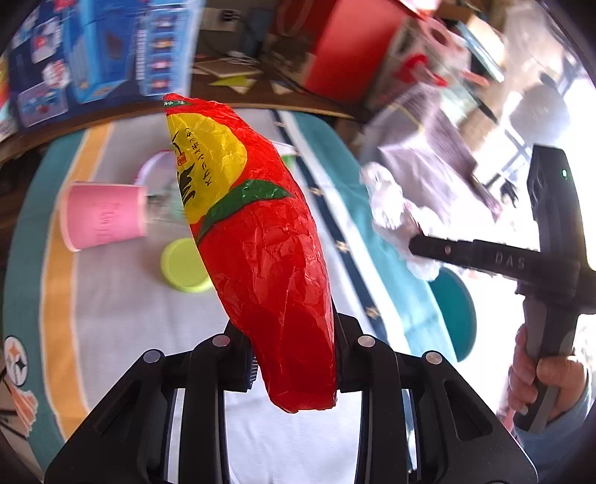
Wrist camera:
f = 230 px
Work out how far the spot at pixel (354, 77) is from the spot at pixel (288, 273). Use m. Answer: about 0.615 m
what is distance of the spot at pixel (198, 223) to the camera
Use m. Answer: about 0.081 m
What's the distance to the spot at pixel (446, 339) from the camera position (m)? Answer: about 0.258 m
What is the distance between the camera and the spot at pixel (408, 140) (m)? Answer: about 0.481 m
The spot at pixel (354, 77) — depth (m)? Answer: about 0.469 m
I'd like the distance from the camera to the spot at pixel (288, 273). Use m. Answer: about 0.074 m
